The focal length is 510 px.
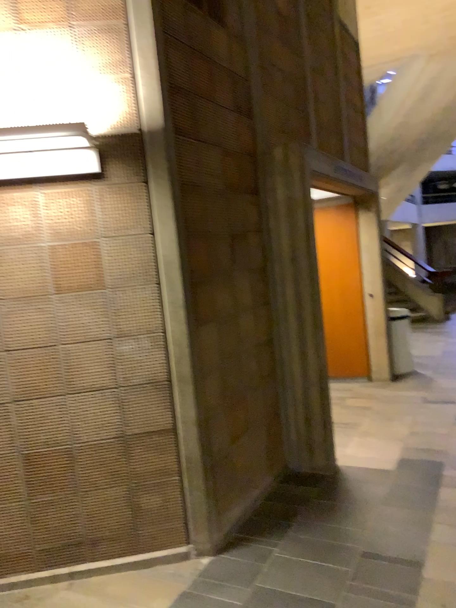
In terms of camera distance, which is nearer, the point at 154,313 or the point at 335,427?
the point at 154,313

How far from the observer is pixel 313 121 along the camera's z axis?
4500mm

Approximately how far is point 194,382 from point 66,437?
70 centimetres

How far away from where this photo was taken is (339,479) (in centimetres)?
338

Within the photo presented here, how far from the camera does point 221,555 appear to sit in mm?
2645

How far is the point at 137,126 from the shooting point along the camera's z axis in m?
2.50

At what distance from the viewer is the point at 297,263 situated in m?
3.43

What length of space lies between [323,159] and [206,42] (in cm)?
138

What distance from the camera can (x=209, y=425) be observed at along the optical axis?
273 centimetres

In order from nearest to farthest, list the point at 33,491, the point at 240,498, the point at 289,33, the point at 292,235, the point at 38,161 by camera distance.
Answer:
the point at 38,161 < the point at 33,491 < the point at 240,498 < the point at 292,235 < the point at 289,33

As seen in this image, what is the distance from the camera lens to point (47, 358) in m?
2.51

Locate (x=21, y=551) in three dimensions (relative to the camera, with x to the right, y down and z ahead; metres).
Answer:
(-1.04, 1.28, 2.56)

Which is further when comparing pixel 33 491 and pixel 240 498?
pixel 240 498

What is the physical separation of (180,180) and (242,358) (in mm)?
1152

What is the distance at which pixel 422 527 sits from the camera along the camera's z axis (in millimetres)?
2740

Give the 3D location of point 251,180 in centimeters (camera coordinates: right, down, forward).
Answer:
(17, -78, 338)

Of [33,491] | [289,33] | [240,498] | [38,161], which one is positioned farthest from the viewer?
[289,33]

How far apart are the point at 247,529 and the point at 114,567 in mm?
743

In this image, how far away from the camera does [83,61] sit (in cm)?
244

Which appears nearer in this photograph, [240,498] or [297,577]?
[297,577]

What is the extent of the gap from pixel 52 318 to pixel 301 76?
10.2 ft

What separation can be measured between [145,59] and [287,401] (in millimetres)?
2353

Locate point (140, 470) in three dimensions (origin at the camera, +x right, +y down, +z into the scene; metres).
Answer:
(-0.45, 0.89, 2.61)
